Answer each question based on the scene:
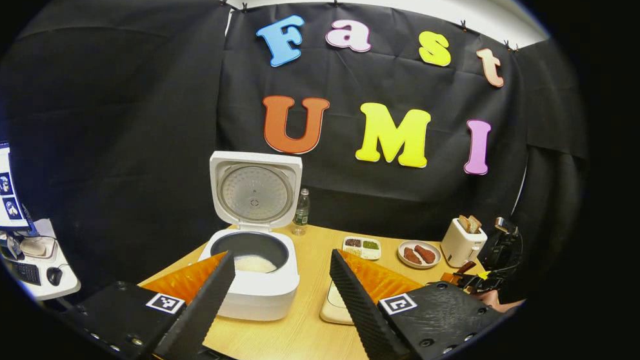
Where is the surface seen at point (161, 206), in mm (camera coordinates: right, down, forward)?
(-675, 152, 692)

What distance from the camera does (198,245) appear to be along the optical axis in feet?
2.929

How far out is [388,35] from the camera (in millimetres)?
716

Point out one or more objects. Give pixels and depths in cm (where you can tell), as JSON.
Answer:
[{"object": "monitor", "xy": [0, 188]}, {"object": "wooden table", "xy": [297, 342]}, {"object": "white rice cooker", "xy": [259, 291], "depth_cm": 30.2}]

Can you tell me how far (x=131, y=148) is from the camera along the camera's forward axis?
524 millimetres

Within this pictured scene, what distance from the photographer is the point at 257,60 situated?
819mm

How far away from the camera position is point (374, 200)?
2.950 feet

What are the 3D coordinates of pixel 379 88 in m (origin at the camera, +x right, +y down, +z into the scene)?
(0.274, -0.442, 0.795)

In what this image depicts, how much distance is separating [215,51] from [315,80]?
0.549 meters

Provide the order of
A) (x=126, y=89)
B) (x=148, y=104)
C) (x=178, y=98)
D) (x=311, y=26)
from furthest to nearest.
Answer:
(x=311, y=26) → (x=178, y=98) → (x=148, y=104) → (x=126, y=89)

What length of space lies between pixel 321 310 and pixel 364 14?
4.392 feet

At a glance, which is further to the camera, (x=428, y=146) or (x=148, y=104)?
(x=428, y=146)

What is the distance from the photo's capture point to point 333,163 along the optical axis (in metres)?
0.888

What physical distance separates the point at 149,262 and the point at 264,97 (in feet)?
3.509

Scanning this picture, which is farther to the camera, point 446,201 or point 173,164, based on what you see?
point 446,201

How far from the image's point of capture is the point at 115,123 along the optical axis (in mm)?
432

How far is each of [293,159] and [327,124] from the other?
0.459 m

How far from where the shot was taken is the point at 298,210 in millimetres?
770
